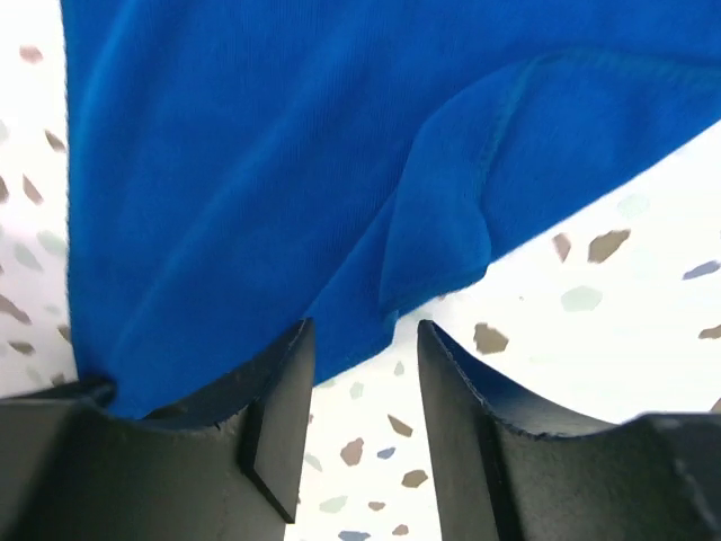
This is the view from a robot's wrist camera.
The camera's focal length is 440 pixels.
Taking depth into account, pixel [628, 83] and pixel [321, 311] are 15.8 centimetres apart.
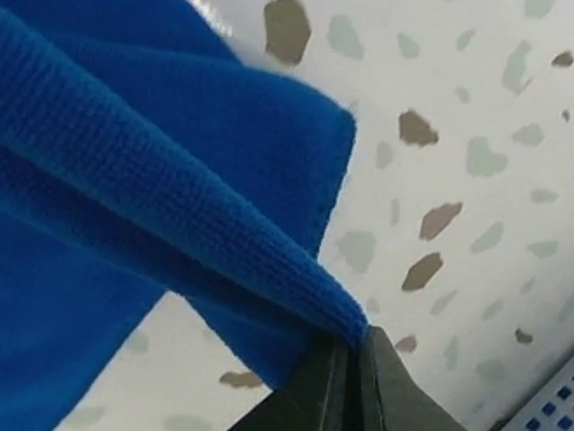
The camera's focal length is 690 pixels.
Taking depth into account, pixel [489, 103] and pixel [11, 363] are 18.9 centimetres apart.
